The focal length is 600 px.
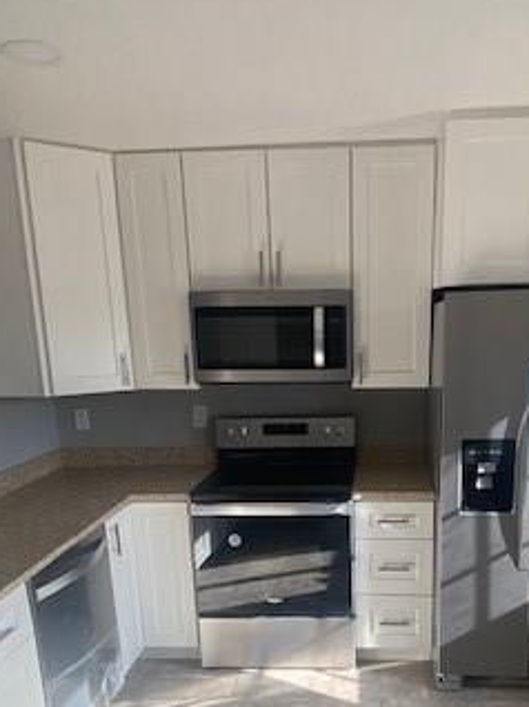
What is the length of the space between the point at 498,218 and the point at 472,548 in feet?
4.56

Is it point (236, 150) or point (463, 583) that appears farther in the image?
point (236, 150)

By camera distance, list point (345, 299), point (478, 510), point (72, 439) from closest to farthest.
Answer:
point (478, 510) < point (345, 299) < point (72, 439)

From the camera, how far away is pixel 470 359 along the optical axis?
232cm

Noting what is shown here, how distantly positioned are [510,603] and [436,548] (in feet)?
1.29

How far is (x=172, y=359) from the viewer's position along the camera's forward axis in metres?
3.07

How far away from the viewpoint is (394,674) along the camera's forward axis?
259 centimetres

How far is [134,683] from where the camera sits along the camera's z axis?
2709 mm

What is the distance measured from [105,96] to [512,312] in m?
1.66

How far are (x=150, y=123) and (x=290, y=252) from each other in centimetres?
75

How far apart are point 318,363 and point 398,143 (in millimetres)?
1035

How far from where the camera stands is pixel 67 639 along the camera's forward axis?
2220 millimetres

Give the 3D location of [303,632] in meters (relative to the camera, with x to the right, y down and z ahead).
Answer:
(0.19, 1.35, 2.68)

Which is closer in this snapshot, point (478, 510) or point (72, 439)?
point (478, 510)

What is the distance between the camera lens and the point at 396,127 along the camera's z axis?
2.71 metres

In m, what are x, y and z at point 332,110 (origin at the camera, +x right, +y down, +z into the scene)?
(0.29, -0.91, 2.51)

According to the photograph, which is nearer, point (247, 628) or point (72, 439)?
point (247, 628)

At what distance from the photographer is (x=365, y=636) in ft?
8.78

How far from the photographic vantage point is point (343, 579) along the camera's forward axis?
103 inches

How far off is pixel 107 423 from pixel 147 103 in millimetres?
1694

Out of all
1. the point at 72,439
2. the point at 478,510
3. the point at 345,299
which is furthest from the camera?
the point at 72,439

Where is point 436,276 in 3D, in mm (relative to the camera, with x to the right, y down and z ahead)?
(795, -329, 2729)

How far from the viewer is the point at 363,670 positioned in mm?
2657
